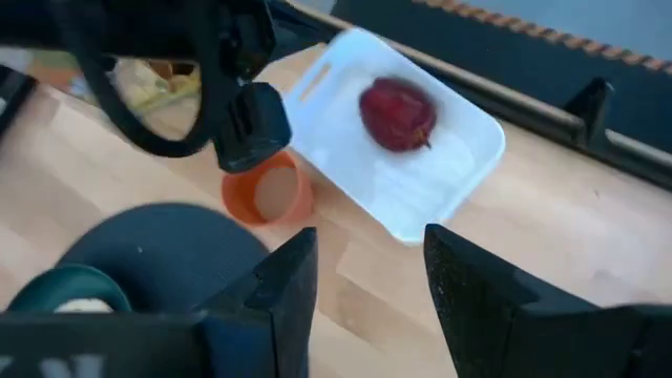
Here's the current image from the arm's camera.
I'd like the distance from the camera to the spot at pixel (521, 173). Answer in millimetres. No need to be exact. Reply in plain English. Somewhere near 370 mm.
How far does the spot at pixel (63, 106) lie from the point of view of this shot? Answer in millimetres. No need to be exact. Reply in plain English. It's 506 mm away.
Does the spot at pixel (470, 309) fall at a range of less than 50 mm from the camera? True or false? false
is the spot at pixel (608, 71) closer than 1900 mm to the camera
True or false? true
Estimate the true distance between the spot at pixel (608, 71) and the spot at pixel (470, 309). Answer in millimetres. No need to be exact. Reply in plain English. 1500 mm or so.
